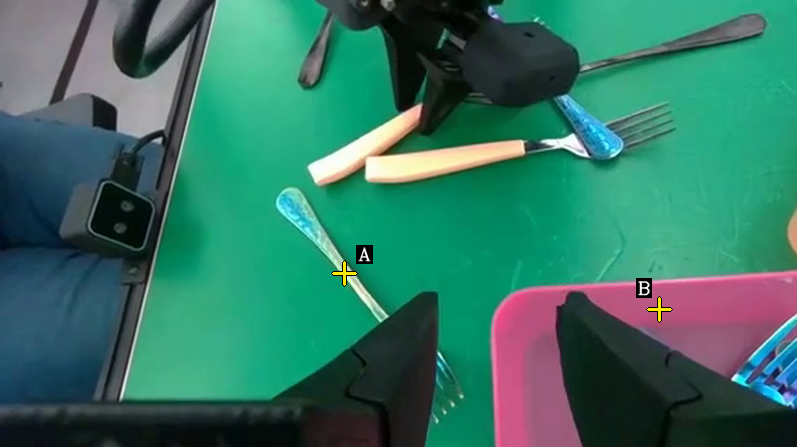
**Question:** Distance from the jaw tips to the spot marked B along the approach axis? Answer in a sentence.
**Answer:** Ignoring sideways offset, the spot marked B is ahead of the fingertips along the approach axis by 10.0 cm.

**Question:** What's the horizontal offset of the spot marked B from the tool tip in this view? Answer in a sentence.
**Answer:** The TCP must translate sideways to align with the spot marked B, by 9.0 cm right.

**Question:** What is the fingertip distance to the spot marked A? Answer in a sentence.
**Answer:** Measured at the fingertips, my distance to the spot marked A is 21.2 cm.

